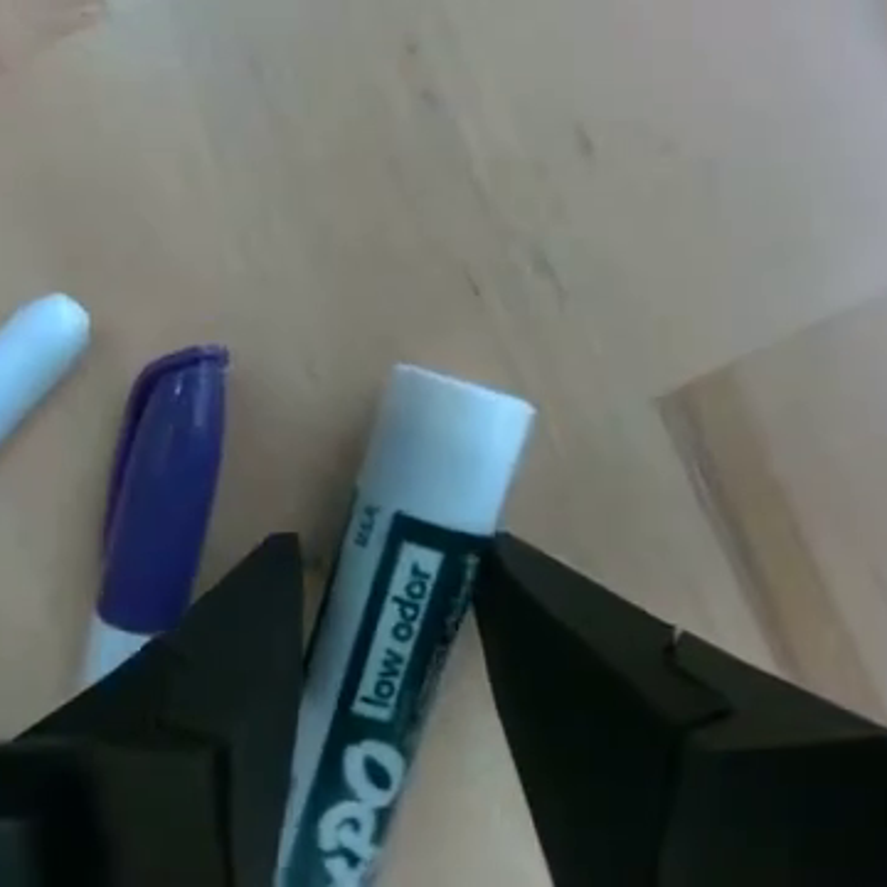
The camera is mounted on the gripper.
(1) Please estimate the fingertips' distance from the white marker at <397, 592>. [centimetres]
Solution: 1.5 cm
